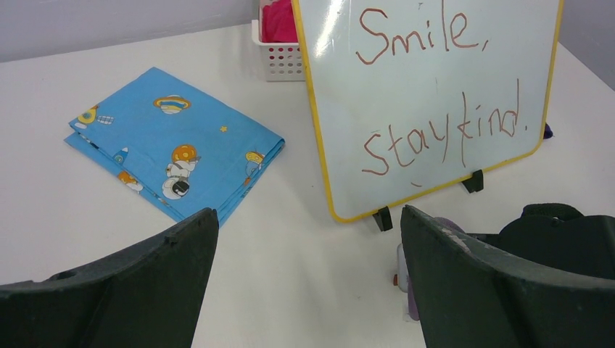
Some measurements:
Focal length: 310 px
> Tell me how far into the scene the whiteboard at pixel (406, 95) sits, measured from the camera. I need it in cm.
I'd say 35.6 cm.
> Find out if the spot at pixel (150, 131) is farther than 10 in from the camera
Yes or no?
Yes.
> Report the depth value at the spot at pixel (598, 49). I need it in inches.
I'd say 25.4 in.
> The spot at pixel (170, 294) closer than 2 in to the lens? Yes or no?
No.
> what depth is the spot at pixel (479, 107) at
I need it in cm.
I'd estimate 39.9 cm.
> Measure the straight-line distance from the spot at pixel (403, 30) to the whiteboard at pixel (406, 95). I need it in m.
That's roughly 0.068 m.
